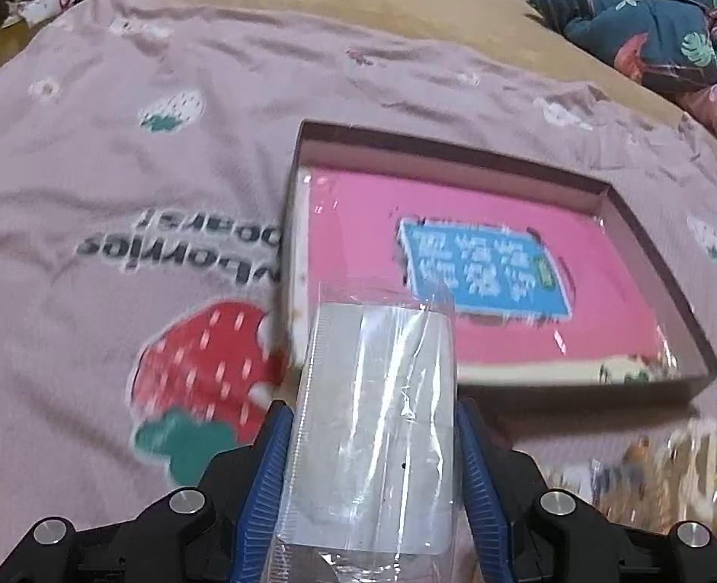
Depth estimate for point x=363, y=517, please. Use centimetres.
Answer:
9.2 centimetres
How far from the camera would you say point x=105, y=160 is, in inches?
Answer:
12.3 inches
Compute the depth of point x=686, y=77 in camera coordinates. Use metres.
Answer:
0.887 metres
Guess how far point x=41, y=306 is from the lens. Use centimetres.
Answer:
22.8 centimetres
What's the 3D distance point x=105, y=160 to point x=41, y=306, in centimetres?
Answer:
13.9 centimetres
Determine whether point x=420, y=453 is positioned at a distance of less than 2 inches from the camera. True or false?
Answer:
false
